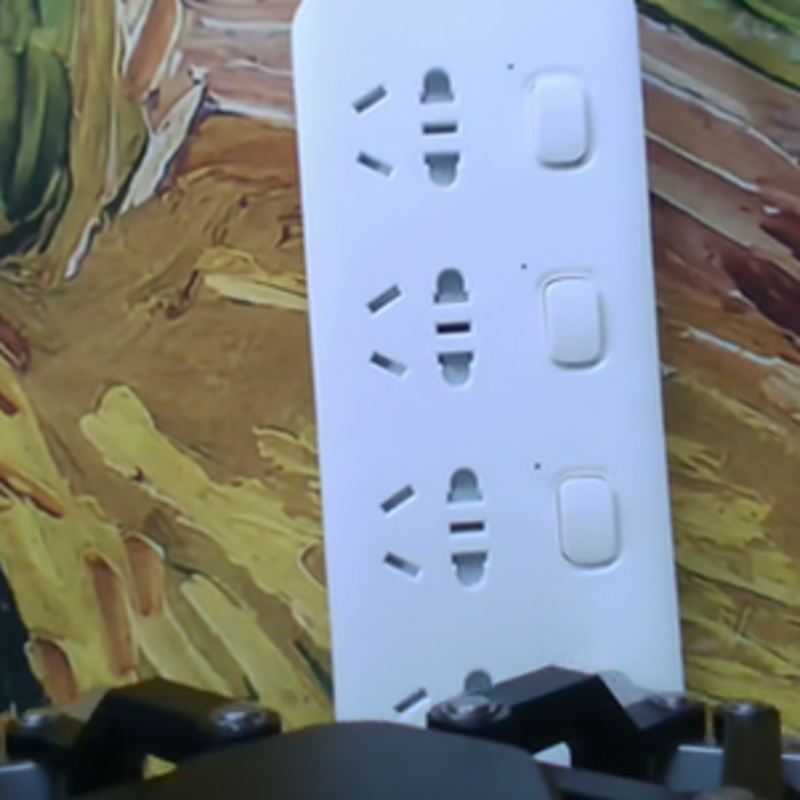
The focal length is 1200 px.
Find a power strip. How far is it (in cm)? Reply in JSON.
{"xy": [469, 104], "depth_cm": 25.1}
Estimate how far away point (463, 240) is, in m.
0.250
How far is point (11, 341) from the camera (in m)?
0.274
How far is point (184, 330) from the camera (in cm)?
27.5
